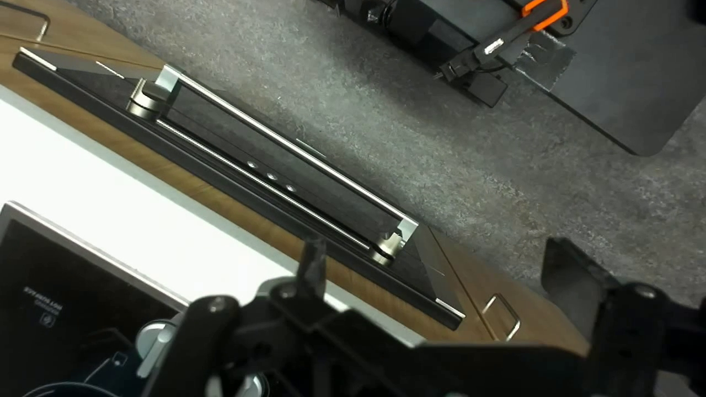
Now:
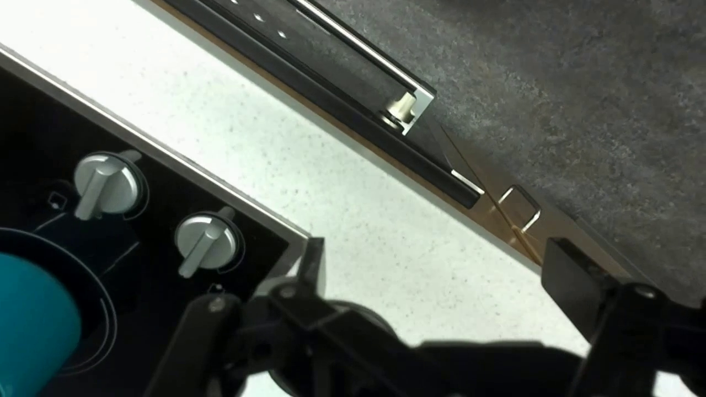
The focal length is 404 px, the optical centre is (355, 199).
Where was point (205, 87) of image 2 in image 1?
[241, 271]
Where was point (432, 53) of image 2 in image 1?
[416, 162]
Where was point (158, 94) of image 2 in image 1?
[205, 276]
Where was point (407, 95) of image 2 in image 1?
[394, 233]
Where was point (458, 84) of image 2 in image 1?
[442, 188]
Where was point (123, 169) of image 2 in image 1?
hidden
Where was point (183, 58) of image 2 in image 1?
[227, 252]
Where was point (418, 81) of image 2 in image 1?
[404, 212]
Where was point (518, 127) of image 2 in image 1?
[500, 223]
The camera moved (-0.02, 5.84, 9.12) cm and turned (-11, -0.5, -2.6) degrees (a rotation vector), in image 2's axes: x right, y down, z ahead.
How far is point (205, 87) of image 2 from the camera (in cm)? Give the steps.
Same point in image 1: (241, 271)
Lens distortion: small
Without the rotation = (241, 271) rotated by (11, 0.5, 2.6) degrees = (245, 188)
Shift in y = 188 - 87 = 101 px
Pixels from centre = 188 - 199 = -11 px
Depth = (focal length × move down - pixels from centre × move ahead) / shift = (404 × 5.84 - (-11) × 9.12) / 101 = (2359.36 - (-100.32)) / 101 = 2459.68 / 101 = 24.4 cm
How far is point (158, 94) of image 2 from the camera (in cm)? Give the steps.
Same point in image 1: (205, 276)
Lens distortion: small
Without the rotation = (205, 276) rotated by (11, 0.5, 2.6) degrees = (210, 191)
Shift in y = 191 - 94 = 97 px
Pixels from centre = 191 - 199 = -8 px
Depth = (focal length × move down - pixels from centre × move ahead) / shift = (404 × 5.84 - (-8) × 9.12) / 97 = (2359.36 - (-72.96)) / 97 = 2432.32 / 97 = 25.1 cm
